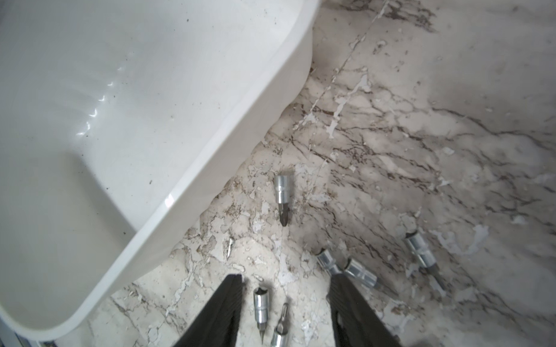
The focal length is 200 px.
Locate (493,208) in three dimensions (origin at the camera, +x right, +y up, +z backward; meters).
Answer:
(0.121, -0.019, -0.112)

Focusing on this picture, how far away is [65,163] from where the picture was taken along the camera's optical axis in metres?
0.20

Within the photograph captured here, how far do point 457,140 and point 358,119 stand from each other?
0.06 meters

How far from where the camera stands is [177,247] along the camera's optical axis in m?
0.16

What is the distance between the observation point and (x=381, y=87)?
0.13m

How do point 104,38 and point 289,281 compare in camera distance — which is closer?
point 289,281

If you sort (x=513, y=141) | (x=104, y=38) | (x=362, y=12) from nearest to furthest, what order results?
(x=513, y=141) → (x=362, y=12) → (x=104, y=38)

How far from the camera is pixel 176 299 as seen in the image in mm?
160

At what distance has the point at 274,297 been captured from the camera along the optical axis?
0.464ft

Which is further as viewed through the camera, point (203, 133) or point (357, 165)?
point (203, 133)

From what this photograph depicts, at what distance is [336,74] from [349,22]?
0.110 feet

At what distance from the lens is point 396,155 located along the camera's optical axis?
0.408 ft

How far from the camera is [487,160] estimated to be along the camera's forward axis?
11.3cm

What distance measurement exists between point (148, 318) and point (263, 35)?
0.23 metres

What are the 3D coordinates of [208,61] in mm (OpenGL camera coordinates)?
(-55, 83, -161)

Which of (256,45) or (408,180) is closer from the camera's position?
(408,180)

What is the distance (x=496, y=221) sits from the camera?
0.11m

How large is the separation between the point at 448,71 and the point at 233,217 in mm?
164

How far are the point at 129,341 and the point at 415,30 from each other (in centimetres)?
30.1

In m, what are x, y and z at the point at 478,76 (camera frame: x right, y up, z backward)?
(0.116, 0.052, -0.115)

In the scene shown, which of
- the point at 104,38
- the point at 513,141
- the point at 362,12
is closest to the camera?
the point at 513,141

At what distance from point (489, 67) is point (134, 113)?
0.832 ft

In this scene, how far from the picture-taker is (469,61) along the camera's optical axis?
116mm
